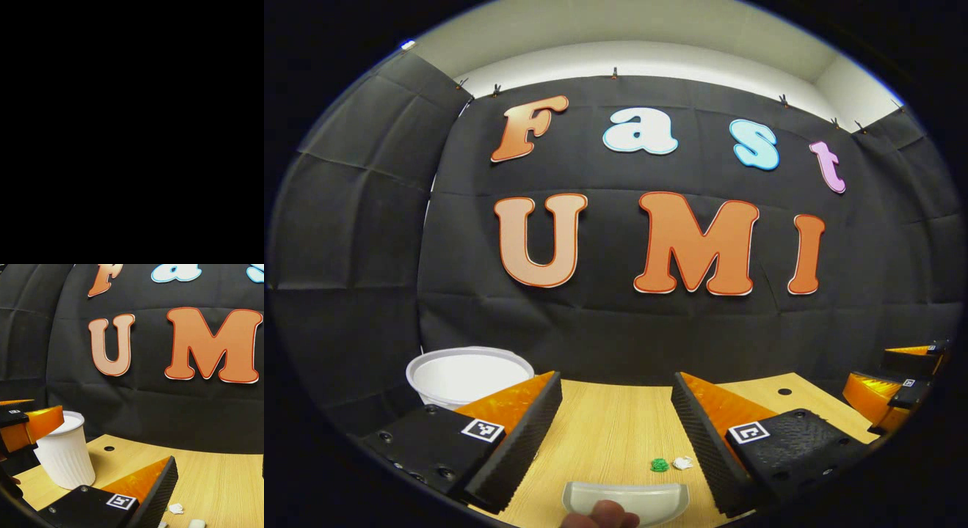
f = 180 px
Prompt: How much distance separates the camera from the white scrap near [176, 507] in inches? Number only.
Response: 15.9

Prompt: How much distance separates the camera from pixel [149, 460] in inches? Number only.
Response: 29.0

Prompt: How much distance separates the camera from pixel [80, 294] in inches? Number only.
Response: 32.4

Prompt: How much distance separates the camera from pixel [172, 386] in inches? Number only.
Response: 26.4

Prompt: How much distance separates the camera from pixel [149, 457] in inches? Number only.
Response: 29.9

